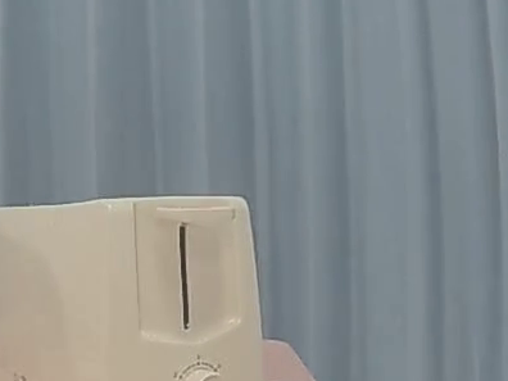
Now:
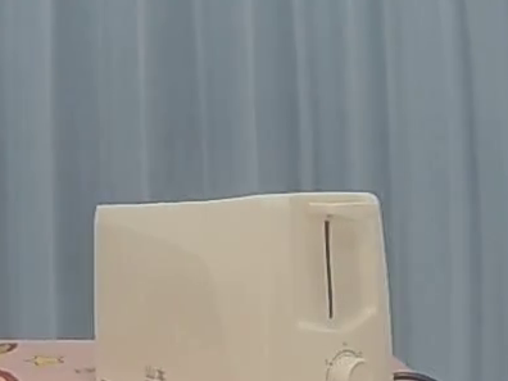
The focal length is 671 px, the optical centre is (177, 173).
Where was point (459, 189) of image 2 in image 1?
[417, 190]
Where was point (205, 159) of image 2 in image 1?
[155, 160]
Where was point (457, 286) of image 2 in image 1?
[414, 290]
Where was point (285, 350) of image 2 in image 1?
[128, 362]
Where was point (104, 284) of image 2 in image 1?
out of view
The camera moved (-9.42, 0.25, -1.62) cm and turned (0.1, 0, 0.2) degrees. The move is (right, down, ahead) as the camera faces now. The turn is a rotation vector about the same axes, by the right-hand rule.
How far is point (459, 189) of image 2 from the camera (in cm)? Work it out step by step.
Same point in image 1: (417, 190)
Lens distortion: too large to triangulate
Depth by eye ≈ 125.4 cm
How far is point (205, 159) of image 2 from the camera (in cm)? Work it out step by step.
Same point in image 1: (155, 160)
Lens distortion: small
With the camera's turn undone = (155, 160) rotated by (-0.1, 0, -0.2) degrees = (155, 161)
Shift in x = 155 - 205 = -50 px
Pixels from centre = 155 - 177 = -22 px
Depth = (focal length * move right - pixels from centre * move ahead) / shift = (671 * (-9.42) - (-22) * (-1.62)) / (-50) = (-6320.82 - 35.64) / (-50) = -6356.46 / (-50) = 127.1 cm
